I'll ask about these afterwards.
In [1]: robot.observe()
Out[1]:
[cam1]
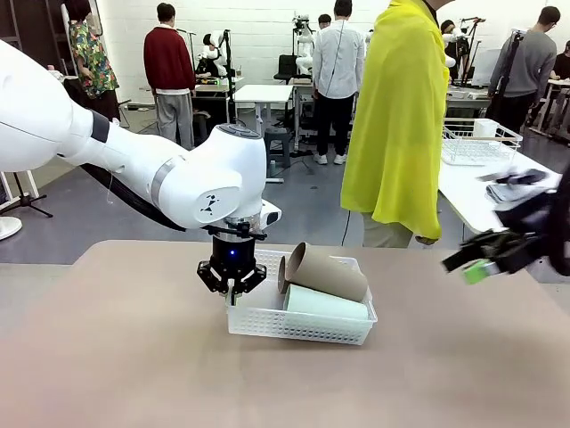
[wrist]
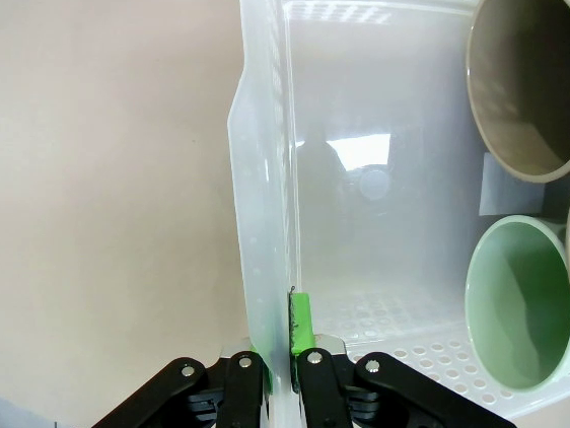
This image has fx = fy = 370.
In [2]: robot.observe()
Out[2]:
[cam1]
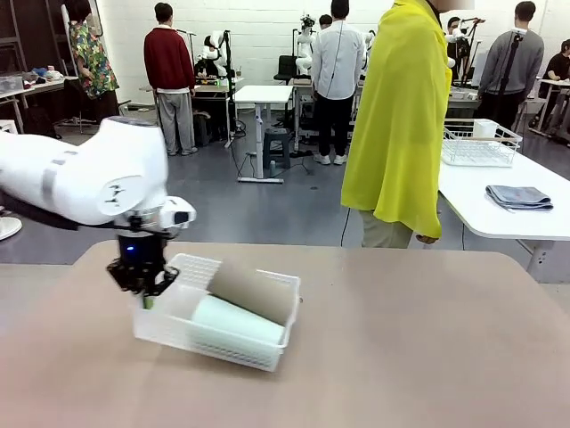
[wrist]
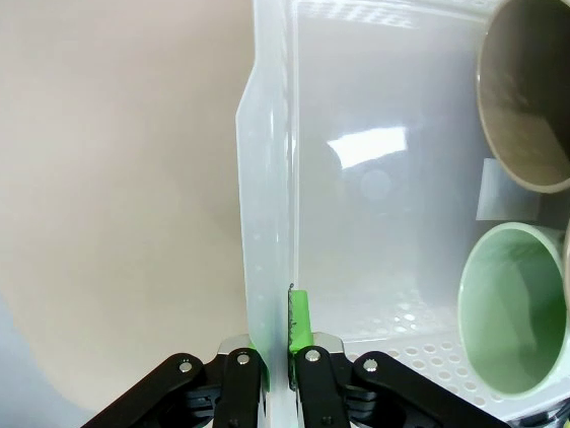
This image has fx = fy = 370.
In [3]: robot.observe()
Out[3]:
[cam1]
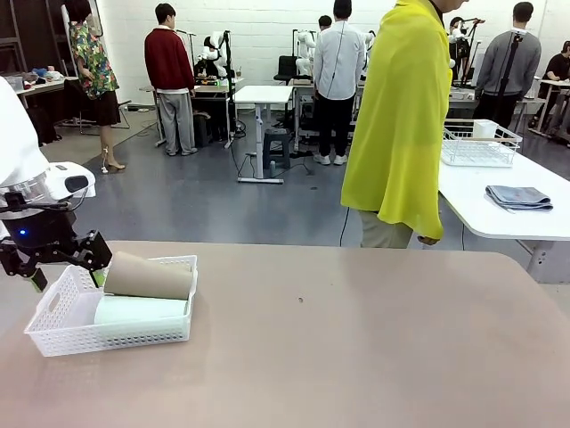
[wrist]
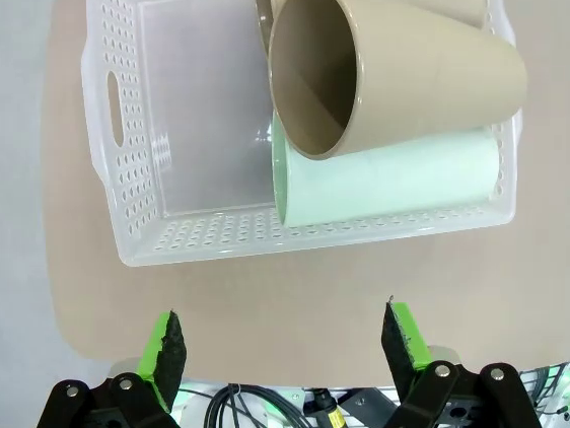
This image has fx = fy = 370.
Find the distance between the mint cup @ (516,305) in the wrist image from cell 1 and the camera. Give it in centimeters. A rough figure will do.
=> 17 centimetres or so.
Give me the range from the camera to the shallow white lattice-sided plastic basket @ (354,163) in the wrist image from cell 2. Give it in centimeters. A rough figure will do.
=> 21 centimetres.
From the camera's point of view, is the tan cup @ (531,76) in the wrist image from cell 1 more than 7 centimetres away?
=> yes
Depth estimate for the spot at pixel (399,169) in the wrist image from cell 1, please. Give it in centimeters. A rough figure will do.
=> Approximately 21 centimetres.
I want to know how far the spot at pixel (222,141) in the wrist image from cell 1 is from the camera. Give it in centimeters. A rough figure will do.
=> Roughly 21 centimetres from the viewpoint.
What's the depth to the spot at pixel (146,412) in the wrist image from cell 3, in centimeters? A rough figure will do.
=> Approximately 8 centimetres.
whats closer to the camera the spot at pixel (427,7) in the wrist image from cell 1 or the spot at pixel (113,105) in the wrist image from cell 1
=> It's the spot at pixel (427,7) in the wrist image from cell 1.
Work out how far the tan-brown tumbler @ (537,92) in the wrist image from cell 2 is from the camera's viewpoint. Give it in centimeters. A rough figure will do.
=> I'd say 16 centimetres.
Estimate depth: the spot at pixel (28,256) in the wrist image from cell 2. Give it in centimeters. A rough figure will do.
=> Looks like 26 centimetres.
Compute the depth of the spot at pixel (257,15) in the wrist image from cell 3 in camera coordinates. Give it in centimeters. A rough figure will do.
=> 27 centimetres from the camera.
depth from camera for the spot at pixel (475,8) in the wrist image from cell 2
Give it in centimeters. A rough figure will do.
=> Approximately 17 centimetres.
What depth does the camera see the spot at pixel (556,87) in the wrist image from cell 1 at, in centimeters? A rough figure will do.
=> It's about 15 centimetres away.
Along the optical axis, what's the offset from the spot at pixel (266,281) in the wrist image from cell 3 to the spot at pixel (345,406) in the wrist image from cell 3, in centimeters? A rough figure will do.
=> 20 centimetres behind.
